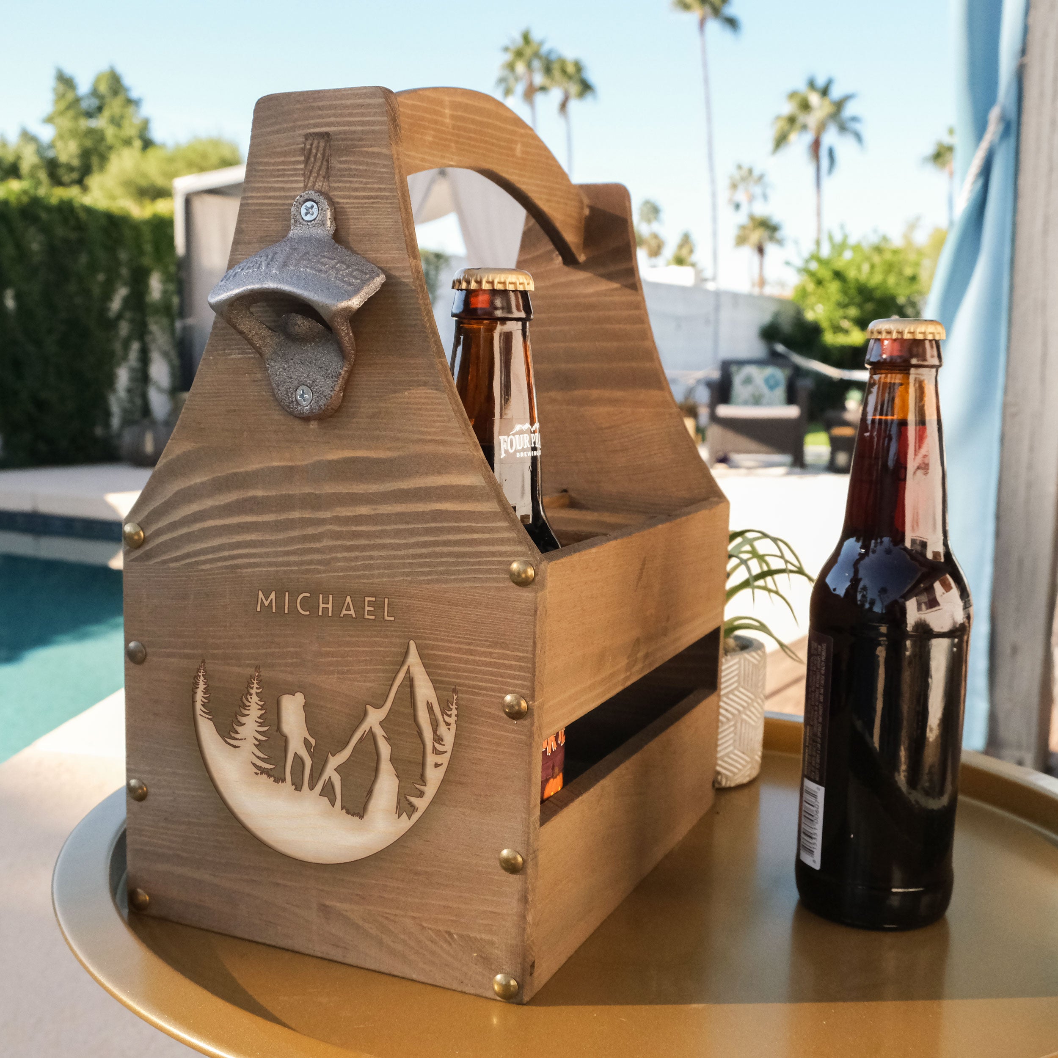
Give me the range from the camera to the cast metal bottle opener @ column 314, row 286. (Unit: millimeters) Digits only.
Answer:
530
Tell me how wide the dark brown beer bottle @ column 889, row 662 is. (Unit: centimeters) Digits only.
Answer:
6
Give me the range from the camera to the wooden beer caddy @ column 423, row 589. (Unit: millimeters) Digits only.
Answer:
554
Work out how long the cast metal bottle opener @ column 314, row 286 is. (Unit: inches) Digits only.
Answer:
3
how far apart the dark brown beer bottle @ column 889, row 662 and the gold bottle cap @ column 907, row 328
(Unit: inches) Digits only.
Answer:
5
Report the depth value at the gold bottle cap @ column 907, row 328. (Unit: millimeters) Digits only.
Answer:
589
